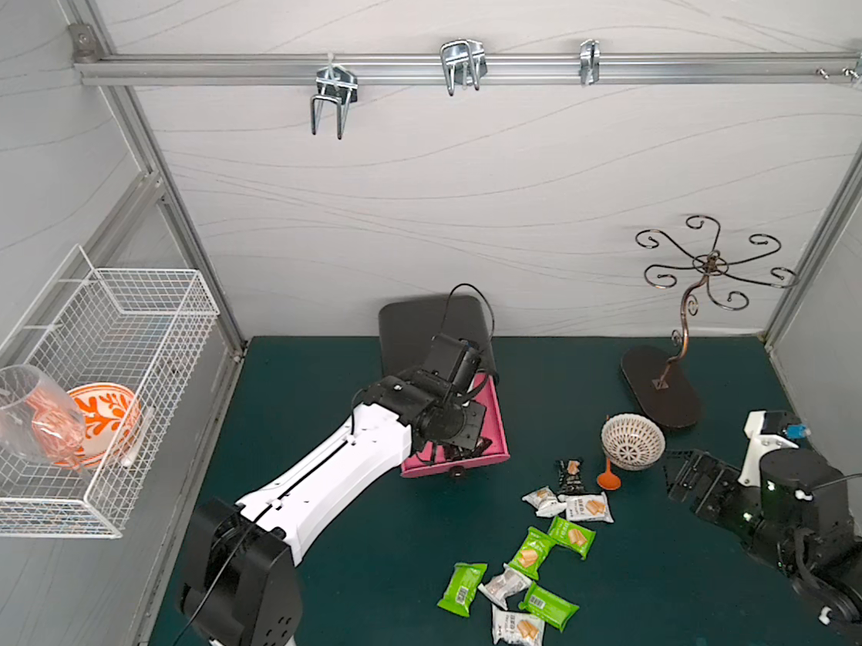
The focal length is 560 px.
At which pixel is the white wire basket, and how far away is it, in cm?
(94, 376), 75.5 cm
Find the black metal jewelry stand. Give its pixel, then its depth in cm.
(671, 404), 111.0 cm
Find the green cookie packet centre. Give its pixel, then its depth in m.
(529, 558), 0.911 m
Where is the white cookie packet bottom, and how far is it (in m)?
(516, 628), 0.827 m
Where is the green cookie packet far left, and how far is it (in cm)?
(458, 596), 85.6 cm
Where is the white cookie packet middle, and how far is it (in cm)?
(510, 583), 87.6 cm
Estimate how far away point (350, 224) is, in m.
1.058
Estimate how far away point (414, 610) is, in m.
0.861
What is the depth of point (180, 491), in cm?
105.4
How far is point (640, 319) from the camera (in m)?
1.234
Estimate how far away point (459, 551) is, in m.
0.939
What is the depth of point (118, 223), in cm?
84.9
